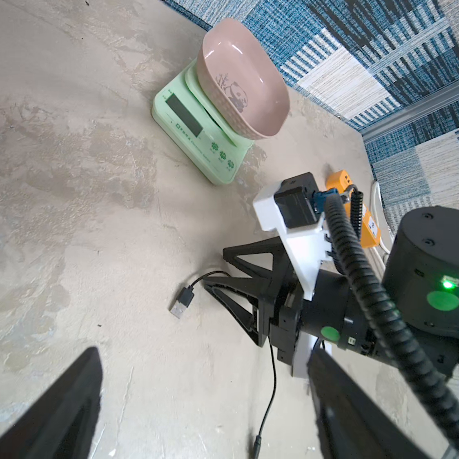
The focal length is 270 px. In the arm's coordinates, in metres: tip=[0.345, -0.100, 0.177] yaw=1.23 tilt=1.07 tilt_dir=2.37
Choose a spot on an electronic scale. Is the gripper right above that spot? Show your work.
Electronic scale: pixel (211, 159)
Spot straight below the gripper: (82, 354)
Gap right in the image ≈ 0.104 m
Gap up in the image ≈ 0.195 m
Image right, in the arm's axes = (cos(yaw), sin(yaw)) = (cos(1.23), sin(1.23)) = (0.334, 0.942)
Image up, in the arm's axes = (-sin(yaw), cos(yaw)) = (-0.942, 0.334)
Move = gap right × image right + gap up × image up = 0.104 × (0.334, 0.942) + 0.195 × (-0.942, 0.334) = (-0.149, 0.163) m
New position = tip + move = (0.345, -0.100) + (-0.149, 0.163) = (0.196, 0.063) m
Length of the move = √((-0.149)² + 0.163²) = 0.221 m
Lined up (within 0.02 m)? 0.221 ≥ 0.02, so no
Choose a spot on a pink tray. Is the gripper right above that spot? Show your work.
Pink tray: pixel (243, 79)
Spot straight below the gripper: (82, 354)
Gap right in the image ≈ 0.135 m
Gap up in the image ≈ 0.313 m
Image right, in the arm's axes = (cos(yaw), sin(yaw)) = (cos(1.23), sin(1.23)) = (0.334, 0.942)
Image up, in the arm's axes = (-sin(yaw), cos(yaw)) = (-0.942, 0.334)
Move = gap right × image right + gap up × image up = 0.135 × (0.334, 0.942) + 0.313 × (-0.942, 0.334) = (-0.250, 0.232) m
New position = tip + move = (0.345, -0.100) + (-0.250, 0.232) = (0.095, 0.132) m
Length of the move = √((-0.250)² + 0.232²) = 0.341 m
Lined up (within 0.02 m)? 0.341 ≥ 0.02, so no
